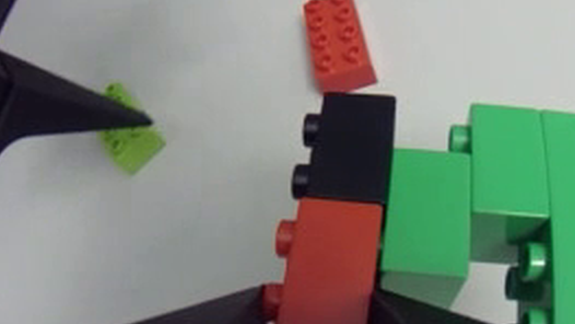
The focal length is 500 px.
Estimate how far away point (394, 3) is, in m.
0.300
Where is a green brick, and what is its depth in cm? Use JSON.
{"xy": [425, 239], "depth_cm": 10.6}
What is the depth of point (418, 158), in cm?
11.6
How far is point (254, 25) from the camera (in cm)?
33.1
